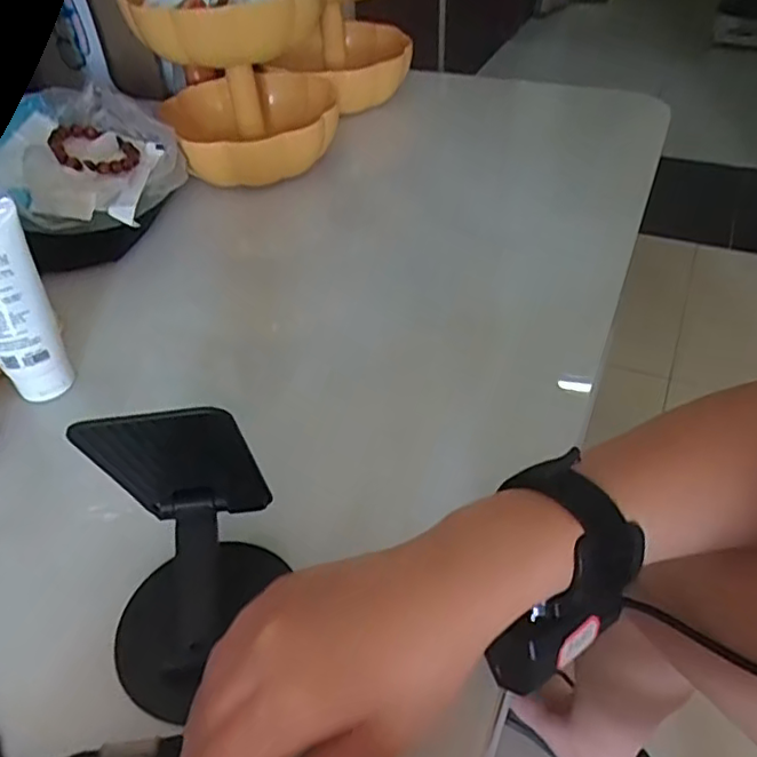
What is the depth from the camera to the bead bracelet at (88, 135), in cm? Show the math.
Edge pixels: (47, 142), (140, 157)
Real size across the view: about 8.0 cm
Size in the image = sqrt((140 - 47)^2 + (157 - 142)^2) = 94 px
Focal length: about 660 px
Distance from the camera = focal length * real size / size in the image = 660 * 8.0 / 94 = 56.2 cm
